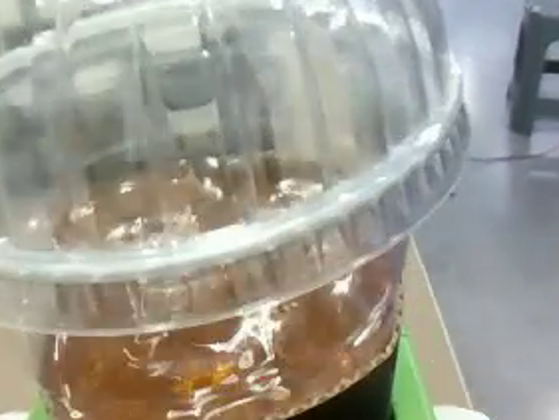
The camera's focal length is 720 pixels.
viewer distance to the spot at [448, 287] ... 1.76 metres
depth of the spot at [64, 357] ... 0.10 metres
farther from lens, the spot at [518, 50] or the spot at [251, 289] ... The spot at [518, 50]
